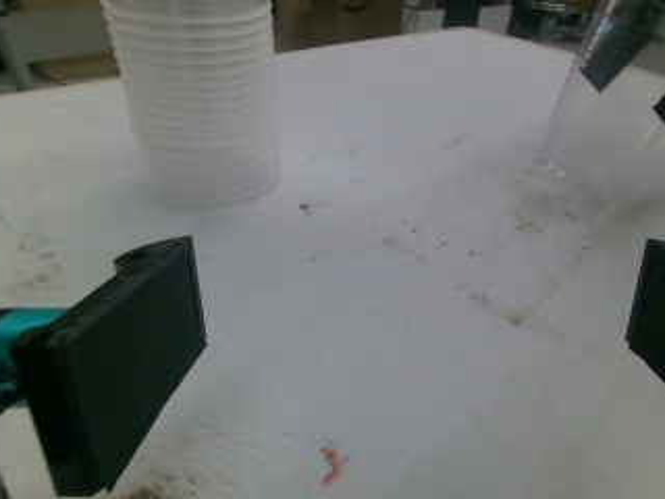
[request] Compared with the spot at pixel <25, 44>, is the spot at pixel <624, 252> closer to the camera? Write 1 for yes and 0 for no.
[reply] 1
[request] How far would I have to move to get from the spot at pixel <451, 177> to the spot at pixel <624, 252> in a straight line? Use millimeters.
[reply] roughly 104 mm
[request] Compared with the spot at pixel <231, 100>, is the spot at pixel <451, 177> closer to the camera? Write 1 for yes and 0 for no.
[reply] 0
[request] Work out how far the spot at pixel <23, 238> is from the camera's viewpoint. Use millimeters.
[reply] roughly 212 mm
[request] Tell me how far into the scene the spot at pixel <167, 30> sits, measured from the camera. Use millimeters.
[reply] roughly 187 mm
[request] distance camera the spot at pixel <131, 100>
Use millimeters.
[reply] roughly 214 mm
